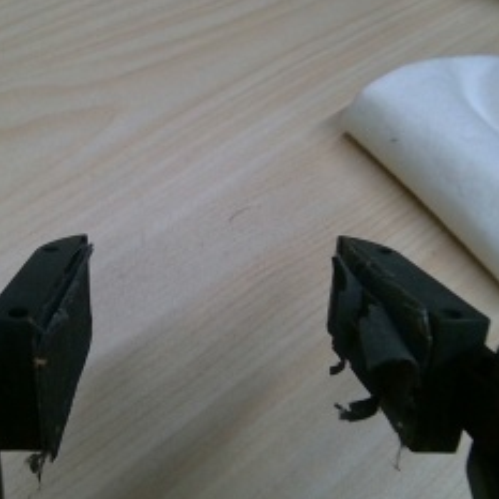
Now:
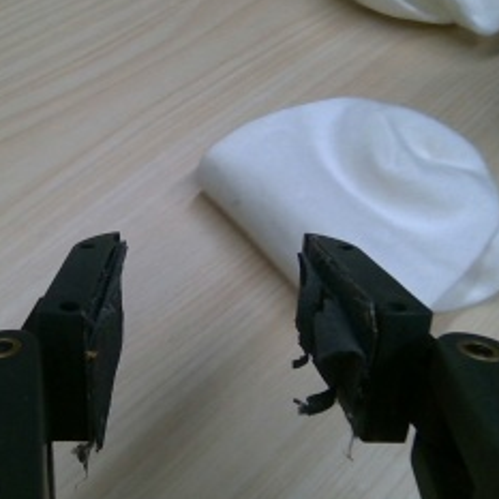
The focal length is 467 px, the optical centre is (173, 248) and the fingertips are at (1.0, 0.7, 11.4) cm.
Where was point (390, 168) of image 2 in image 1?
out of view
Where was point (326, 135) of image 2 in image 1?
[475, 88]
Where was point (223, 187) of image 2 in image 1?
[380, 124]
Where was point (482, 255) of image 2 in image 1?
out of view
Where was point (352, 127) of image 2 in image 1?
out of view
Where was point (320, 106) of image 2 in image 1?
[466, 60]
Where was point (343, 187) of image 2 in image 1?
out of view
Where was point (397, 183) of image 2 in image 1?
out of view
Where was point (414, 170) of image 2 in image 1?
out of view
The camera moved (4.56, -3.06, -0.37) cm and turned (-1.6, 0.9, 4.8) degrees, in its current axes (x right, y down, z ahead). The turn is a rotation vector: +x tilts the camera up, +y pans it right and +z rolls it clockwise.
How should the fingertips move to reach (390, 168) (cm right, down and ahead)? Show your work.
Match in image 1: out of view, so can't triangulate
Depth by eye ≈ 16.3 cm
Right of the camera = (x − centre x) × depth / focal length = (390 − 173) × 16.3 / 467 = 7.6 cm
Down from the camera = (y − centre y) × depth / focal length = (168 − 248) × 16.3 / 467 = -2.8 cm
From the fingertips = (right, down, depth) − fingertips = (7.6, -2.8, 16.3) − (1.0, 0.7, 11.4) = (6.6, -3.5, 4.9) cm
Between the fingers? no
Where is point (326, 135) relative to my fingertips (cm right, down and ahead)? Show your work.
Match in image 1: (475, 88)
Lens distortion: small
With the camera's turn undone = (475, 88) rotated by (1.6, -0.9, -4.8) degrees = (453, 50)
Parallax in x = 453 − 326 = 127 px
Pixels from centre = 453 − 173 = 280 px
Depth = (focal length × move right − pixels from centre × move ahead) / parallax = (467 × 4.56 − 280 × (-0.37)) / 127 = (2129.52 − (-103.6)) / 127 = 2233.12 / 127 = 17.6 cm
Right of the camera = (x − centre x) × depth / focal length = (326 − 173) × 17.6 / 467 = 5.8 cm
Down from the camera = (y − centre y) × depth / focal length = (135 − 248) × 17.6 / 467 = -4.3 cm
From the fingertips = (right, down, depth) − fingertips = (5.8, -4.3, 17.6) − (1.0, 0.7, 11.4) = (4.8, -5.0, 6.2) cm
Between the fingers? no
